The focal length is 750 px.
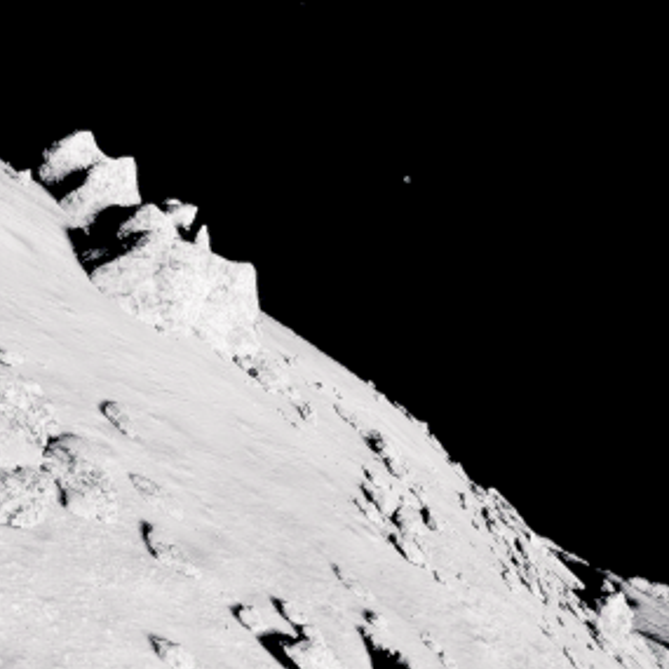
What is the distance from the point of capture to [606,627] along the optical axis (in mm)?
39349

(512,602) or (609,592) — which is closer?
(512,602)

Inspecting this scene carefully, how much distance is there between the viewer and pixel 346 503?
68.7 feet

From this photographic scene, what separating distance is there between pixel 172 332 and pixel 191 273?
6.07 feet

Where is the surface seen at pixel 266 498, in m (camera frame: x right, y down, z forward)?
(-1.44, 3.68, 17.15)

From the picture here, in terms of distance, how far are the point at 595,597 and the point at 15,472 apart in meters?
40.7

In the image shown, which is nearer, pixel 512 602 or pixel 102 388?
pixel 102 388

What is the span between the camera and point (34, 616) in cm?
917

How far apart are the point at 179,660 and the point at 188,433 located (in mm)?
7559

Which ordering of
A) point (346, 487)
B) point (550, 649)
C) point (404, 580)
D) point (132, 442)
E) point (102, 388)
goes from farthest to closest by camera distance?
point (550, 649) > point (346, 487) > point (404, 580) > point (102, 388) > point (132, 442)

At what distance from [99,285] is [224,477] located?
322 inches

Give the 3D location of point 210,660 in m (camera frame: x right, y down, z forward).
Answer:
(-1.66, 4.49, 10.67)

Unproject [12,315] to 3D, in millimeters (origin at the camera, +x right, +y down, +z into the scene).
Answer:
(-6606, -396, 16246)

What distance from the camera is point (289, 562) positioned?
49.9 feet

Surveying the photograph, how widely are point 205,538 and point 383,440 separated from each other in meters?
16.4

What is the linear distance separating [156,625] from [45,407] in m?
4.25

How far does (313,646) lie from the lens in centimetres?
1207

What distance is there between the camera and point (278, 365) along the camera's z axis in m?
29.1

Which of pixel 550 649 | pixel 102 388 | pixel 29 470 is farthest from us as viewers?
pixel 550 649

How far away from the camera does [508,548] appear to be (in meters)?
35.8

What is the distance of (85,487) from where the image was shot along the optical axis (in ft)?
39.1

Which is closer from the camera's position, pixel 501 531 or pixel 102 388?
pixel 102 388

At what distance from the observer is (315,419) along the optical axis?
2506cm
